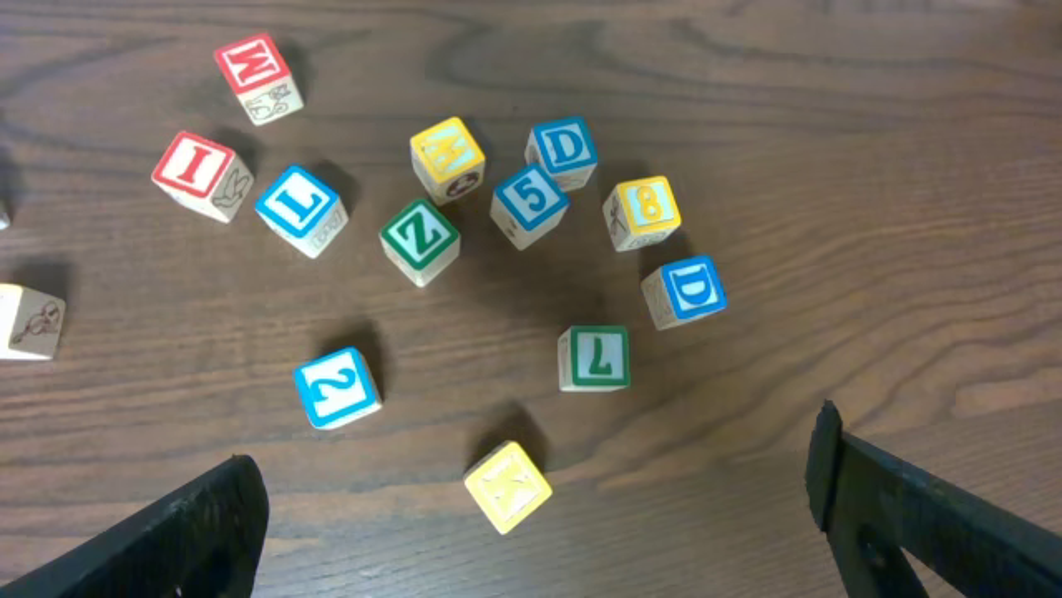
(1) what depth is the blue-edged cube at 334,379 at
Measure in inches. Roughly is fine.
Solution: 10
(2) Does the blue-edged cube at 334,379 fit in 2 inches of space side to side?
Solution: Yep.
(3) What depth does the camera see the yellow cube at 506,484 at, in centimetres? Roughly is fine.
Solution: 25
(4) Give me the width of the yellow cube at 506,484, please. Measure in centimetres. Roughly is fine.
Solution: 3
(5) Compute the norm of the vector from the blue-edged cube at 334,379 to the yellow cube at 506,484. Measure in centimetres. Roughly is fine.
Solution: 9
